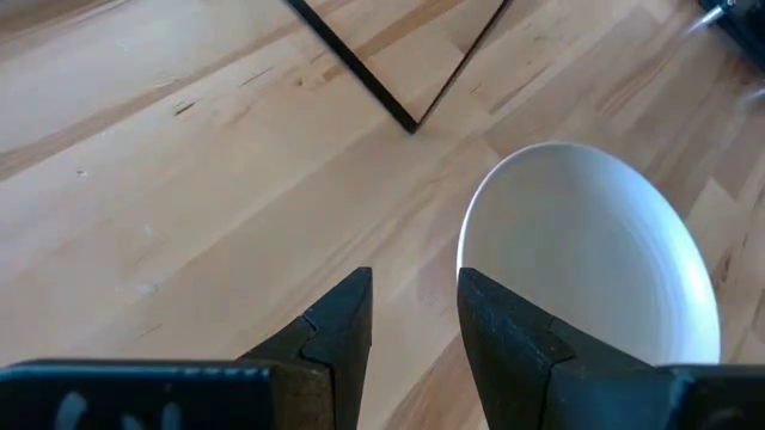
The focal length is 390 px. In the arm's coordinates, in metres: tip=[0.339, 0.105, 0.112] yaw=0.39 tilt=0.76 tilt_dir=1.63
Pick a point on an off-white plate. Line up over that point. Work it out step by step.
Off-white plate: at (575, 234)
Going straight down, the gripper lands at: (339, 326)
Error right in the picture: about 0.175 m
Error up in the picture: about 0.072 m
Picture right, in the arm's axes = (cos(yaw), sin(yaw)) = (cos(0.39), sin(0.39)) = (0.925, 0.380)
Picture up, in the arm's axes = (-sin(yaw), cos(yaw)) = (-0.380, 0.925)
Move = error right * picture right + error up * picture up = 0.175 * (0.925, 0.380) + 0.072 * (-0.380, 0.925) = (0.135, 0.133) m
New position = tip + move = (0.339, 0.105) + (0.135, 0.133) = (0.474, 0.238) m
Distance to move = sqrt(0.135^2 + 0.133^2) = 0.190 m
Lined up before the move (within 0.02 m)? 0.190 >= 0.02, so no
